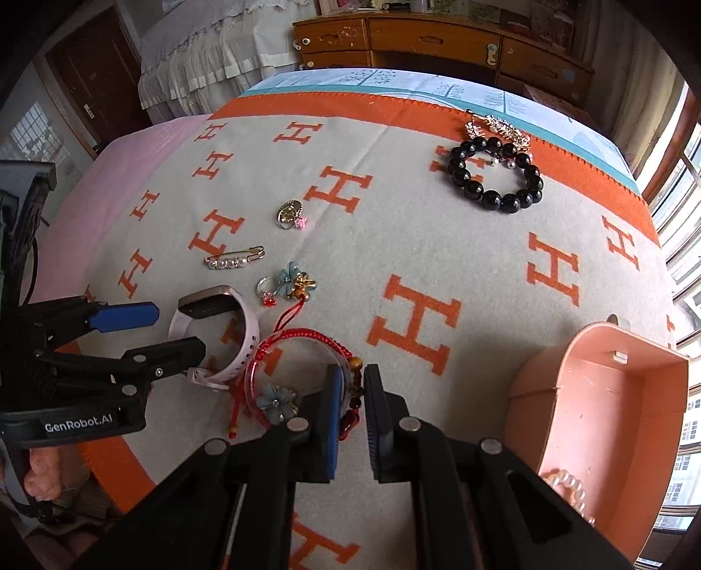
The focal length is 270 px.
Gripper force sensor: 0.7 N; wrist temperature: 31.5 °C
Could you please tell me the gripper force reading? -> 0.7 N
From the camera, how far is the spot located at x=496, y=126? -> The spot located at x=496, y=126 sits 20.8 cm from the camera.
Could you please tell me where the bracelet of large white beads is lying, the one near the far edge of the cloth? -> Those large beads are black, near the far edge.
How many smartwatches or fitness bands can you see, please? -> There is one, with a pale pink strap.
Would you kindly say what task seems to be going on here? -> Picking up jewellery, probably to tidy it away.
